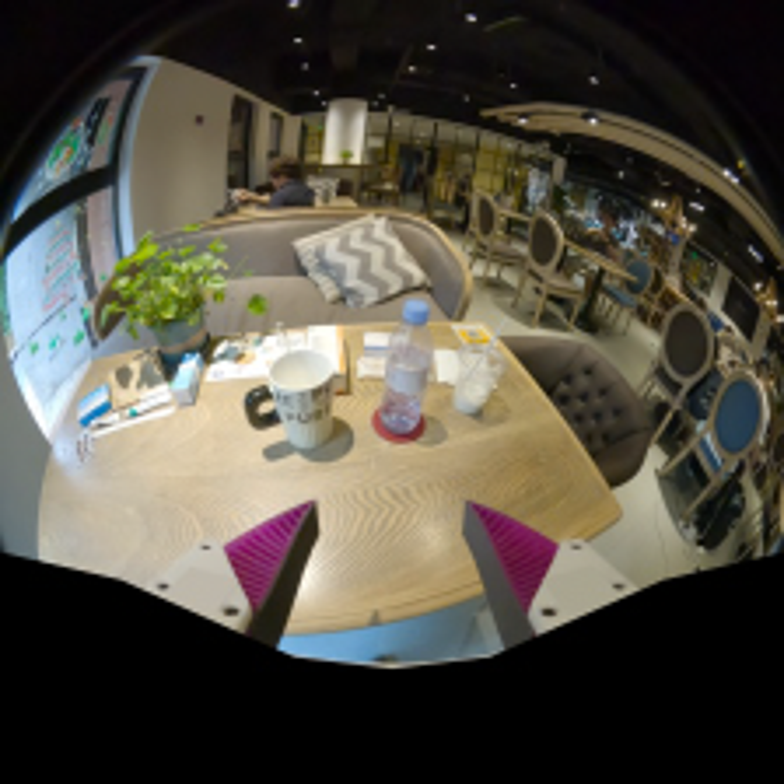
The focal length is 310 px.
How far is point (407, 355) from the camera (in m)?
0.391
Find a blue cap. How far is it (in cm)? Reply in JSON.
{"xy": [414, 313], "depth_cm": 36.7}
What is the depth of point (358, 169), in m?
3.671
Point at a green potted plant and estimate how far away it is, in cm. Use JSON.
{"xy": [166, 288], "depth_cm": 42.6}
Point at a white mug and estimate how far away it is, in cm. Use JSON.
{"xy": [302, 418], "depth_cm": 39.7}
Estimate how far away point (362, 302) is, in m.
1.257
